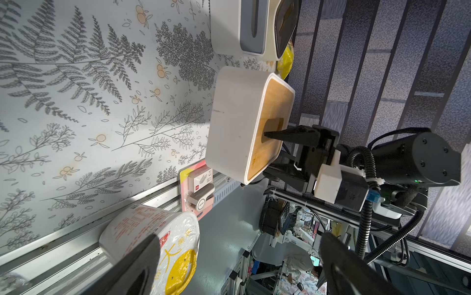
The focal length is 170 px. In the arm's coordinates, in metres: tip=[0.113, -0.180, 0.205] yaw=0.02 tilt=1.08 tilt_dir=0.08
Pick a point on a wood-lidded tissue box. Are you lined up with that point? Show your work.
Wood-lidded tissue box: at (234, 122)
Spot straight below the gripper: (82, 162)
Offset right in the picture ≈ 0.095 m
Offset up in the picture ≈ 0.034 m
Picture right, in the arm's axes = (cos(yaw), sin(yaw)) = (cos(0.02), sin(0.02)) = (1.000, 0.020)
Picture up, in the arm's axes = (-sin(yaw), cos(yaw)) = (-0.020, 1.000)
Move = offset right × picture right + offset up × picture up = 0.095 × (1.000, 0.020) + 0.034 × (-0.020, 1.000) = (0.094, 0.036) m
New position = tip + move = (0.113, -0.180) + (0.094, 0.036) = (0.207, -0.144) m
Length of the move = √(0.094² + 0.036²) = 0.101 m
Lined up (within 0.02 m)? 0.101 ≥ 0.02, so no
